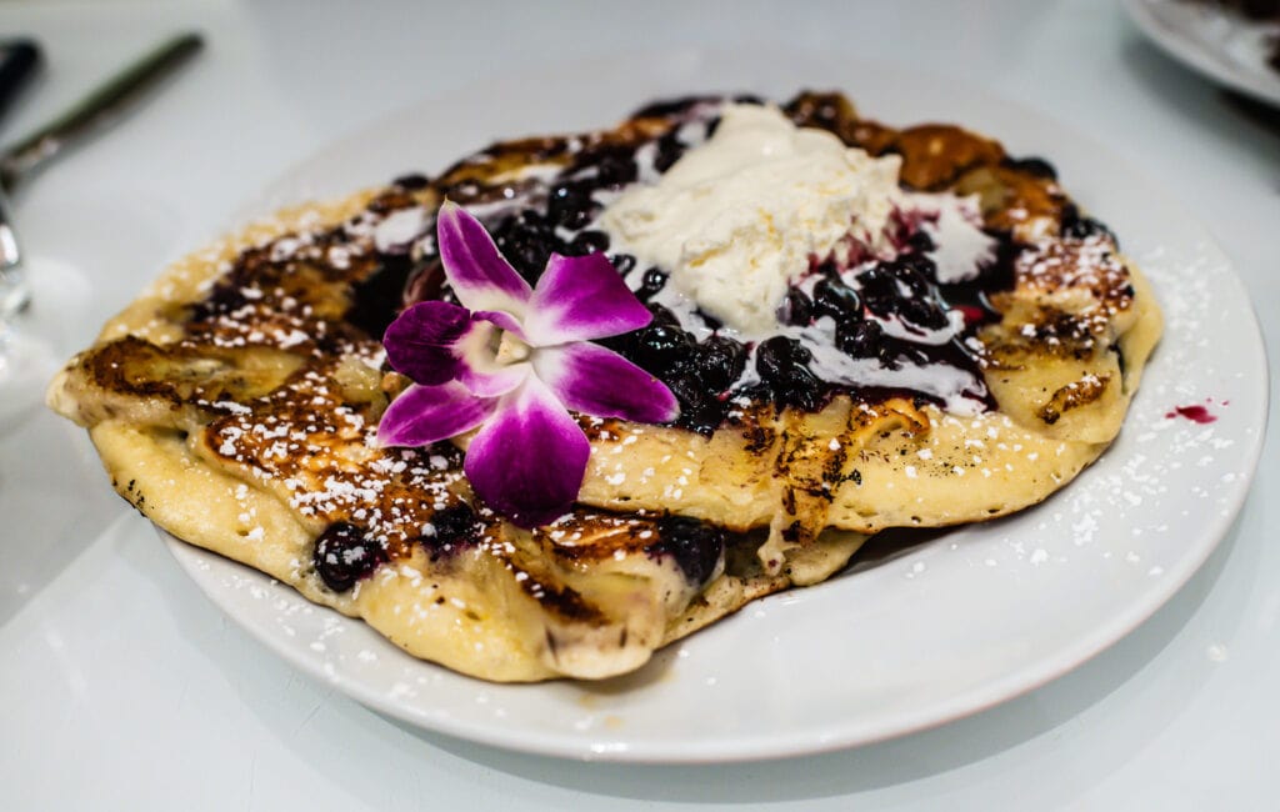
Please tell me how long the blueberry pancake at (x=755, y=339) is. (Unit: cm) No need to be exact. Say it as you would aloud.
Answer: twenty-three centimetres
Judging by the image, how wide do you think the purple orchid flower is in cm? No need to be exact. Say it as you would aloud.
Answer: seven centimetres
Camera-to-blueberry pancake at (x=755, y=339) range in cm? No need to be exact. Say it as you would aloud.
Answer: thirty-four centimetres
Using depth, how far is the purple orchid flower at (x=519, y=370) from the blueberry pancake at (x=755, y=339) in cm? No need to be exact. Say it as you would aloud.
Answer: five centimetres
